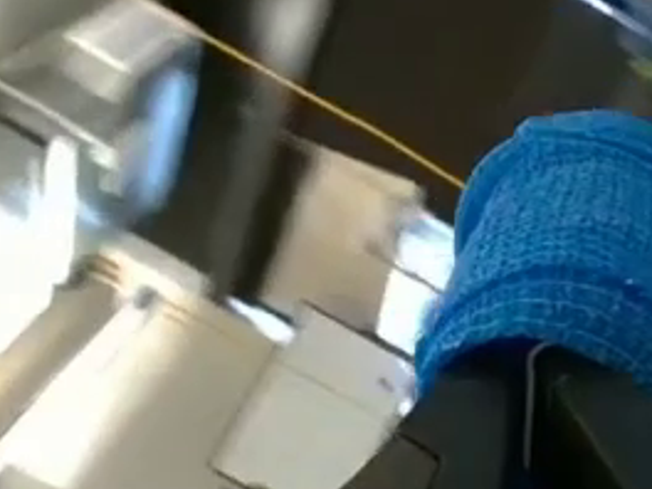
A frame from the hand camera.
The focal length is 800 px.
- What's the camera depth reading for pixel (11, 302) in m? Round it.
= 4.0
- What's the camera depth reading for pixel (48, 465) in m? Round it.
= 4.5
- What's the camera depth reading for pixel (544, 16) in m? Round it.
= 3.4
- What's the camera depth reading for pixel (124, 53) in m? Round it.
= 3.8
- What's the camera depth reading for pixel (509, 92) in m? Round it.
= 3.6
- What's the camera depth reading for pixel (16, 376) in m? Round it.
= 4.5
